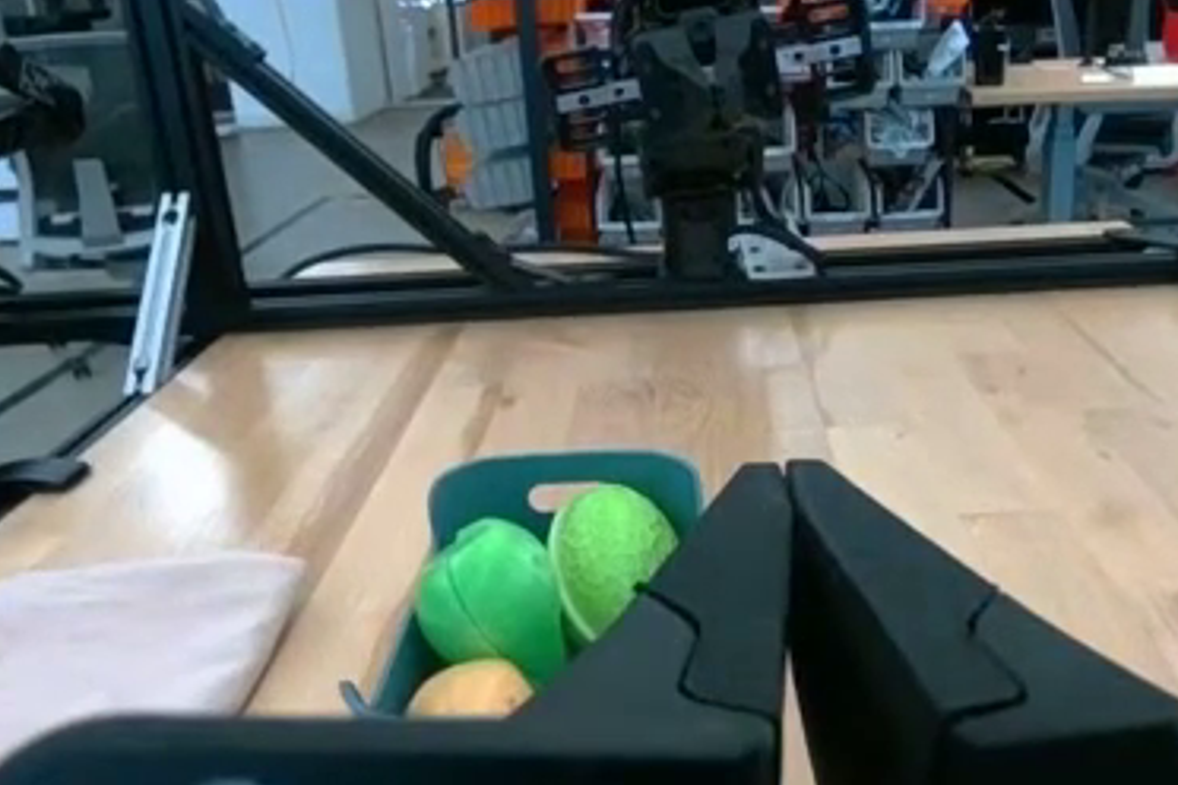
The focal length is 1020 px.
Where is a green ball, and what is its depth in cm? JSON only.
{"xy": [489, 602], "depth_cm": 32.9}
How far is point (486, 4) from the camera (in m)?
2.406
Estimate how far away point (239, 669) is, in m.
0.355
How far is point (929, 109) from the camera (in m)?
2.015
